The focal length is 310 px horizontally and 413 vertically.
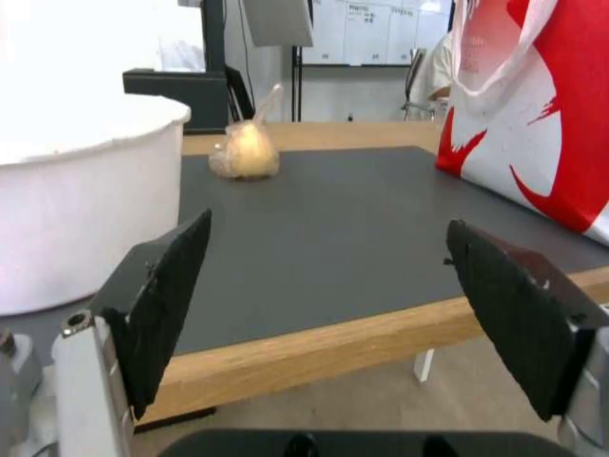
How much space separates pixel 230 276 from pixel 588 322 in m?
0.235

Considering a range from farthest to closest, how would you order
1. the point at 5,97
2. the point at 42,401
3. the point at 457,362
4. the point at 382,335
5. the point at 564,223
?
the point at 457,362
the point at 5,97
the point at 564,223
the point at 382,335
the point at 42,401

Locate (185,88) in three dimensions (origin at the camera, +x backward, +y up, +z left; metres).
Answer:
(-0.629, 0.217, 0.245)

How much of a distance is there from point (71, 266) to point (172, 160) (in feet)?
0.318

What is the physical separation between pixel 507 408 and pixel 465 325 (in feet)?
3.896

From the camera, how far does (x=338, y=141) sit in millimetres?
673

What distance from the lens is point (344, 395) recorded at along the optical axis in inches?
45.25

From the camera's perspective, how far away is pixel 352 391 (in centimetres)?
116.1

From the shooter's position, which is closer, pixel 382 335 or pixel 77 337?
pixel 77 337

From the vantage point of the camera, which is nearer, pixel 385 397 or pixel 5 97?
pixel 5 97

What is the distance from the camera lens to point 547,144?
34.5 cm

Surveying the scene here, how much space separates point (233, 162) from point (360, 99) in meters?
3.017

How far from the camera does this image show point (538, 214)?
0.396 m

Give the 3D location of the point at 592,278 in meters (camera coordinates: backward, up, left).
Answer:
(-0.285, -0.035, -0.270)

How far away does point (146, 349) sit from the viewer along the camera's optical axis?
0.089 metres

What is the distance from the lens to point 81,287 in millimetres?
233

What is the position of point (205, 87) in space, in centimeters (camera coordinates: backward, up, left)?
(-63.9, 22.1, 20.7)

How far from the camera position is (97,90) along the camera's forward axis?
0.691 meters

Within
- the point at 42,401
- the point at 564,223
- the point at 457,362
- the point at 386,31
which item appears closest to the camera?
the point at 42,401

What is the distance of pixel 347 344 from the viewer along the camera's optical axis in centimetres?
21.9

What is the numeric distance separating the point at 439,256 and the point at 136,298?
290mm

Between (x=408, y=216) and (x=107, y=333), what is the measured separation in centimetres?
35.2

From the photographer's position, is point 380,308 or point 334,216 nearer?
point 380,308
